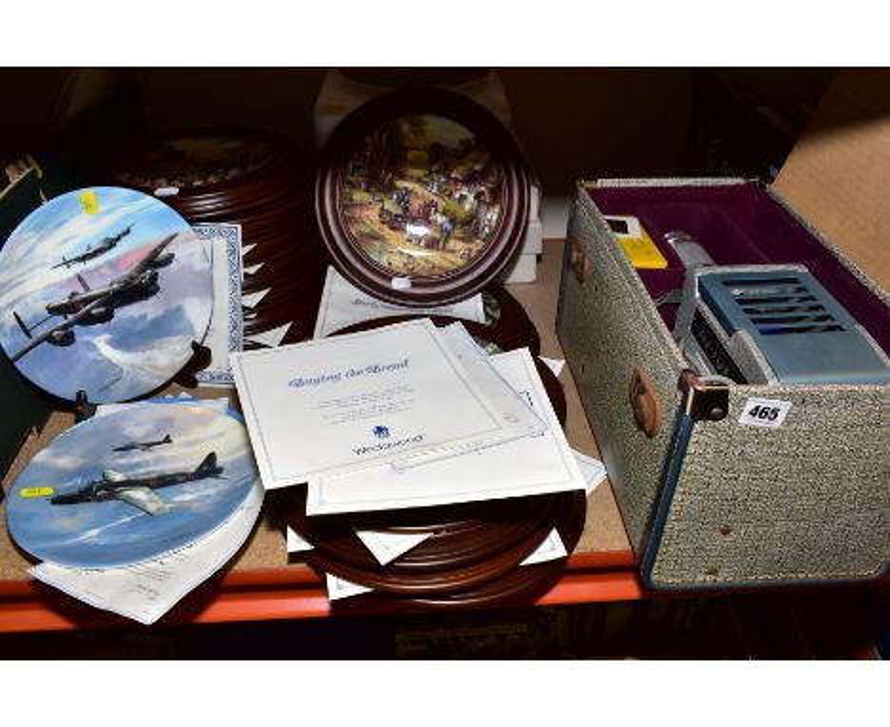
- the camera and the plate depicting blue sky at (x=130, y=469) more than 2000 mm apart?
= no
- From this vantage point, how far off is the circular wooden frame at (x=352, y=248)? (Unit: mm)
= 1271
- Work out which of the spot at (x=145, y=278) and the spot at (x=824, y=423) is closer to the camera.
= spot at (x=824, y=423)
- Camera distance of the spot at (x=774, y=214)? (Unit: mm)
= 1174
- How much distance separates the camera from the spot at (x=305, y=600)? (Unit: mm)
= 1044
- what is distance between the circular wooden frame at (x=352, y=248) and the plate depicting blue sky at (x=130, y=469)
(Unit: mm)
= 350
